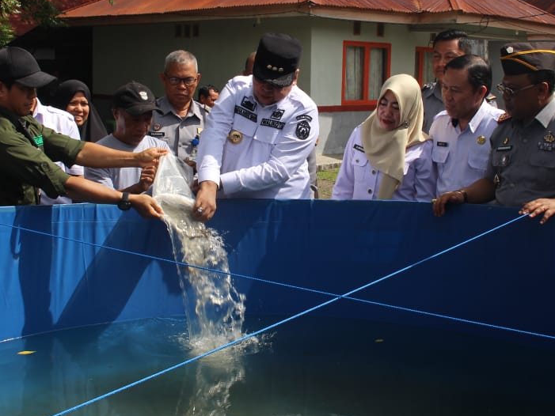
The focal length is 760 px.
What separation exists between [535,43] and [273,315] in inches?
96.3

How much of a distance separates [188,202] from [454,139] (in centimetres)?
176

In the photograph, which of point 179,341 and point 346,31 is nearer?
point 179,341

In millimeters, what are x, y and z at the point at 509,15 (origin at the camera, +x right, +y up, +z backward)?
(5061, 4208, -16426)

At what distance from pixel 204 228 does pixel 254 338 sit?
770 millimetres

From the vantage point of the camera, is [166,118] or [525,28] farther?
[525,28]

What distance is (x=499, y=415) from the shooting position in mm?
3867

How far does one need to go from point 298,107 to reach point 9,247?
1988 mm

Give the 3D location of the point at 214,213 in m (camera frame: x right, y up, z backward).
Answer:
(-0.41, -0.04, -5.02)

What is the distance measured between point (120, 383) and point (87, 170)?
72.2 inches

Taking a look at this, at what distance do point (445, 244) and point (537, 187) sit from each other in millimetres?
719

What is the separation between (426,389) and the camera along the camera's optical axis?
13.7ft

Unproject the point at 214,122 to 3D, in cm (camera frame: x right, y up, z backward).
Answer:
(-41, 56, -498)

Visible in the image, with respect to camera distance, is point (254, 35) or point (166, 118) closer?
point (166, 118)

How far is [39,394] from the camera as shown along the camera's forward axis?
4082 mm

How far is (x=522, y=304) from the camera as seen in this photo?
4570 millimetres

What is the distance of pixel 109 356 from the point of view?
4.56m

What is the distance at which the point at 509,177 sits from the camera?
4.48 meters

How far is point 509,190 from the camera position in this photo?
14.8 ft

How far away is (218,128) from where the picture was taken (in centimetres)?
498

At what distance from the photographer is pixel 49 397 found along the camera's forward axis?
160 inches

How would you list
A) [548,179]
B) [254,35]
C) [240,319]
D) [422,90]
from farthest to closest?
[254,35] → [422,90] → [240,319] → [548,179]

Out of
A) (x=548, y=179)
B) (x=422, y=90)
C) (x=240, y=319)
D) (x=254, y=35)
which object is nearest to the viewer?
(x=548, y=179)
